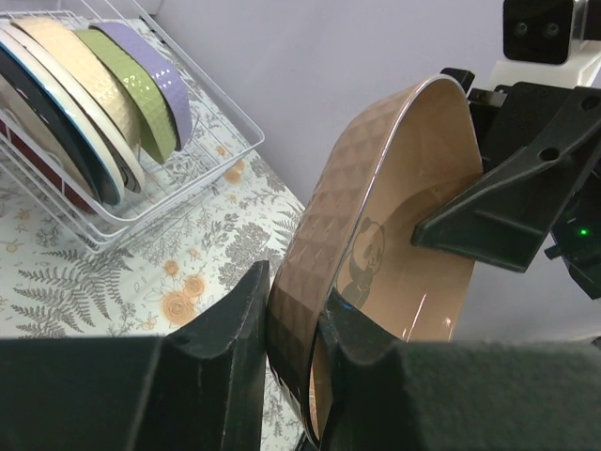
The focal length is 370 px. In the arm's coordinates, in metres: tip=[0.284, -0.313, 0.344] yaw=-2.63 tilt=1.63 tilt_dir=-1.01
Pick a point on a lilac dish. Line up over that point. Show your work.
Lilac dish: at (165, 75)
Spot straight below the gripper: (64, 439)
Gap right in the picture ≈ -0.075 m, after correcting for the viewing angle (in raw pixels, the point is right of the landing spot)
Gap up in the picture ≈ 0.285 m
Picture right, in the arm's axes = (cos(yaw), sin(yaw)) = (cos(-2.63), sin(-2.63)) = (-0.872, -0.490)
Picture up, in the arm's axes = (-sin(yaw), cos(yaw)) = (0.490, -0.872)
Move = gap right × picture right + gap up × picture up = -0.075 × (-0.872, -0.490) + 0.285 × (0.490, -0.872) = (0.205, -0.212) m
New position = tip + move = (0.284, -0.313) + (0.205, -0.212) = (0.489, -0.525) m
Distance to move = √(0.205² + (-0.212)²) = 0.295 m
Lined up to begin with (within 0.02 m)? 0.295 ≥ 0.02, so no
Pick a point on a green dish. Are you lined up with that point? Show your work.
Green dish: at (160, 140)
Spot straight below the gripper: (64, 439)
Gap right in the picture ≈ -0.047 m, after correcting for the viewing angle (in raw pixels, the point is right of the landing spot)
Gap up in the picture ≈ 0.255 m
Picture right, in the arm's axes = (cos(yaw), sin(yaw)) = (cos(-2.63), sin(-2.63)) = (-0.872, -0.490)
Picture up, in the arm's axes = (-sin(yaw), cos(yaw)) = (0.490, -0.872)
Move = gap right × picture right + gap up × picture up = -0.047 × (-0.872, -0.490) + 0.255 × (0.490, -0.872) = (0.166, -0.199) m
New position = tip + move = (0.284, -0.313) + (0.166, -0.199) = (0.450, -0.512) m
Distance to move = √(0.166² + (-0.199)²) = 0.259 m
Lined up (within 0.02 m)? 0.259 ≥ 0.02, so no
